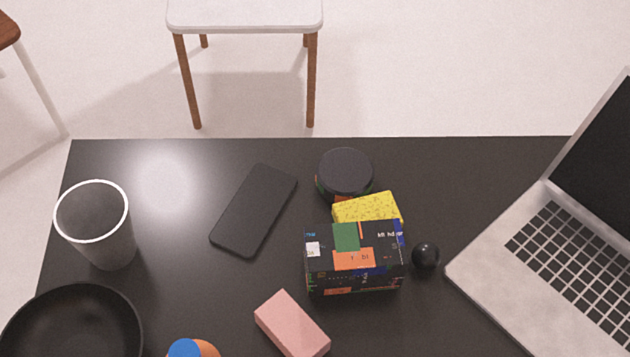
**Range to the can at (344, 175)?**
Looks like 0.851 m.

**How far is the can at (344, 175) away from the ball at (426, 256)?**
Estimated: 0.164 m.

**What distance separates point (91, 302) from the camera?**
0.751 m.

**What is the distance between the camera and the box at (354, 256)?**
0.735 m, roughly.

**Is point (171, 78) in front of point (118, 178), as seen from the camera?**
Nope

**What's nearer the camera in this picture, point (393, 222) or point (388, 121)?**
That's point (393, 222).

**distance the cup at (95, 220) and the box at (354, 256)**
About 0.350 m, straight-line.

